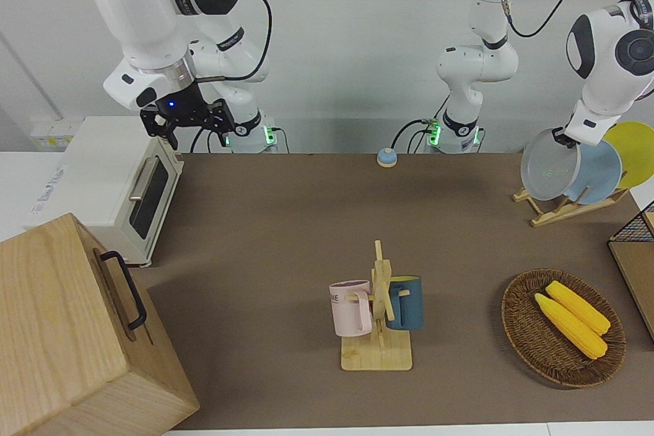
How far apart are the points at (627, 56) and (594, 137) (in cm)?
16.8
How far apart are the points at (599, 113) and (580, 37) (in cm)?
14.0
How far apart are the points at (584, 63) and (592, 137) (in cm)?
14.2
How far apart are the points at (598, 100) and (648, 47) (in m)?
0.11
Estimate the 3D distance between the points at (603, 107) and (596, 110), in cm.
1.7
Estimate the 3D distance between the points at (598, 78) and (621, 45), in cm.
6.1
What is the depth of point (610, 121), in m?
0.71
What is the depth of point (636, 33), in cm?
59.5
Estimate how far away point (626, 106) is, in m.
0.68
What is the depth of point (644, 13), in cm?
63.0
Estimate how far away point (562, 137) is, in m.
0.86
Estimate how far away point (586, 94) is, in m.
0.71
